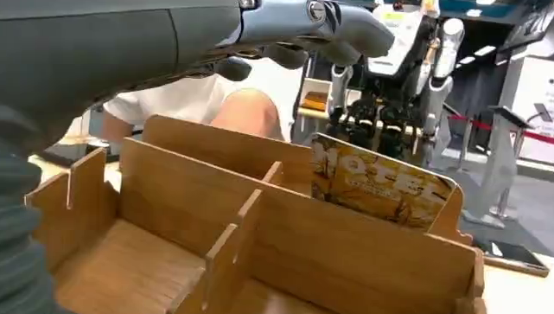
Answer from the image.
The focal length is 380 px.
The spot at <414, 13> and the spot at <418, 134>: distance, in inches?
25.5 inches
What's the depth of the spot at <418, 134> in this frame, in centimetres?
208.2 centimetres
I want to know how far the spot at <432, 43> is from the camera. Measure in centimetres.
193.2 centimetres
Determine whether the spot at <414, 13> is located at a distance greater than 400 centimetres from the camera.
No
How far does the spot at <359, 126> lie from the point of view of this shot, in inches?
88.0 inches
